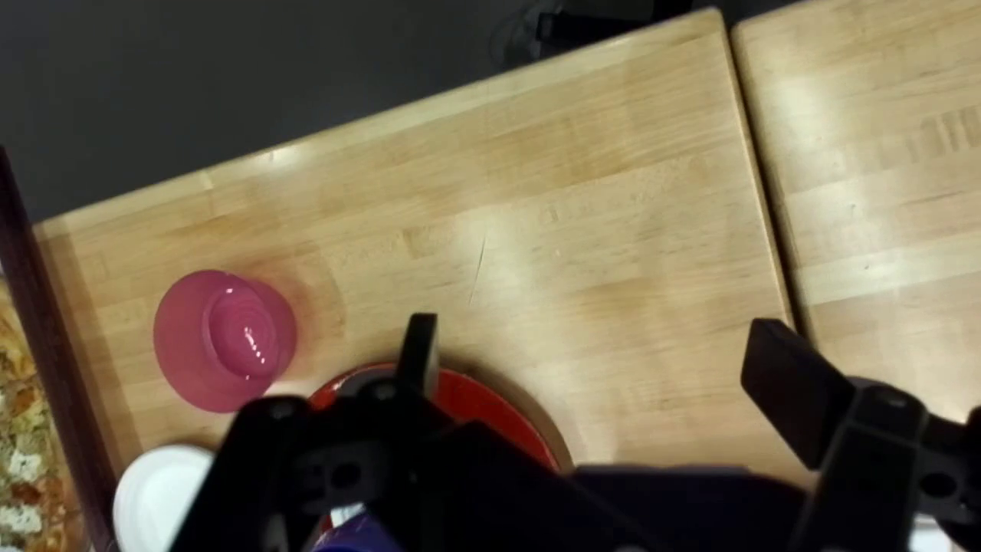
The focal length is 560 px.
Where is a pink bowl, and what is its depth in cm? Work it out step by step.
Position in the image: (223, 324)
Edge pixels: (155, 323), (288, 363)
Size in pixels = sqrt((288 - 155)^2 + (363 - 323)^2) = 139 px
Real size ≈ 11.7 cm
Depth = focal length * real size / size in pixels = 560 * 11.7 / 139 = 47.1 cm
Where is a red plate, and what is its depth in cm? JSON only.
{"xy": [468, 401], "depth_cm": 43.6}
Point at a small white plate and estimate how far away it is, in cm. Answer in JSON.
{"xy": [165, 474], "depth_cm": 51.7}
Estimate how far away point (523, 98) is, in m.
0.426
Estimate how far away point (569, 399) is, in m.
0.438
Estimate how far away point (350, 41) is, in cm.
131.9
